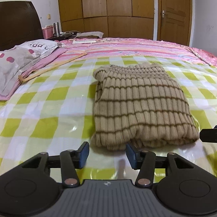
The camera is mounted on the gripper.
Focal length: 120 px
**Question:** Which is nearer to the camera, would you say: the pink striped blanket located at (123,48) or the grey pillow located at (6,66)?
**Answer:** the grey pillow

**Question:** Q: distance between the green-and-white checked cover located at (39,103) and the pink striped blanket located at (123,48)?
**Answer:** 64.1 cm

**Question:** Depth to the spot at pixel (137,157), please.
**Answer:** 9.9 cm

